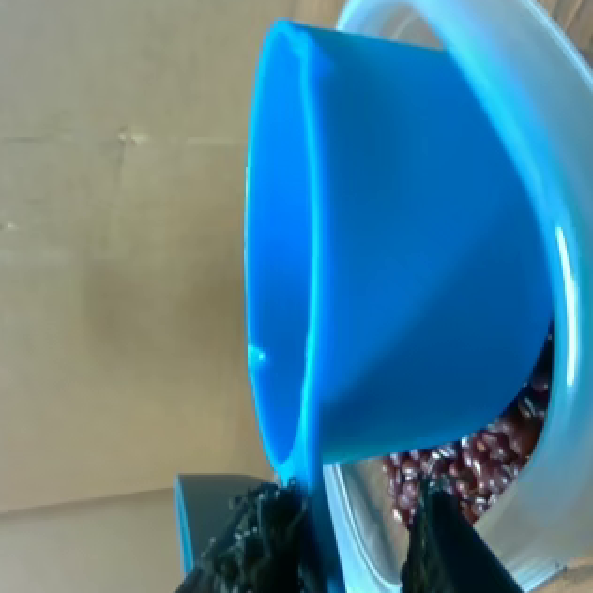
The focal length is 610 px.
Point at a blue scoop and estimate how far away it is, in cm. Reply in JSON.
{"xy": [398, 288], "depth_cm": 9.0}
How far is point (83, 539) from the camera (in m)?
1.09
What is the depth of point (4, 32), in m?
0.40
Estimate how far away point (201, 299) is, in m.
0.68
